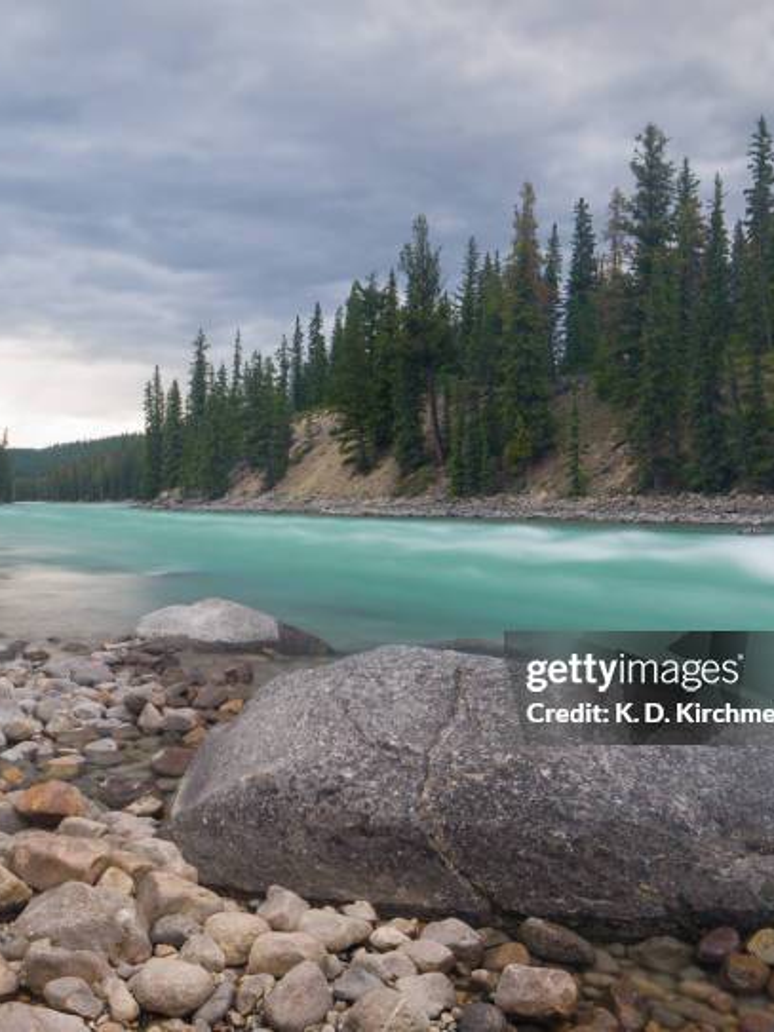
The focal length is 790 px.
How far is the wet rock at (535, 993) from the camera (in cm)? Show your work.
Edge pixels: (492, 993), (578, 1002)
Actual size ≈ 39.5 cm
Apparent size = √((578 − 492)² + (1002 − 993)²) = 86 px
Depth = focal length × actual size ÷ apparent size = 790 × 39.5 ÷ 86 = 362.8 cm
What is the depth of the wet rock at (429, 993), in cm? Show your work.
Edge pixels: (400, 979), (440, 1016)
Actual size ≈ 25.0 cm
Apparent size = √((440 − 400)² + (1016 − 979)²) = 54 px
Depth = focal length × actual size ÷ apparent size = 790 × 25.0 ÷ 54 = 365.7 cm
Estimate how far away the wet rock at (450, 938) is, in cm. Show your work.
Edge pixels: (426, 924), (482, 956)
Actual size ≈ 33.4 cm
Apparent size = √((482 − 426)² + (956 − 924)²) = 64 px
Depth = focal length × actual size ÷ apparent size = 790 × 33.4 ÷ 64 = 412.3 cm
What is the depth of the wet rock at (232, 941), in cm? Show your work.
Edge pixels: (261, 918), (226, 964)
Actual size ≈ 29.0 cm
Apparent size = √((261 − 226)² + (964 − 918)²) = 58 px
Depth = focal length × actual size ÷ apparent size = 790 × 29.0 ÷ 58 = 395.0 cm
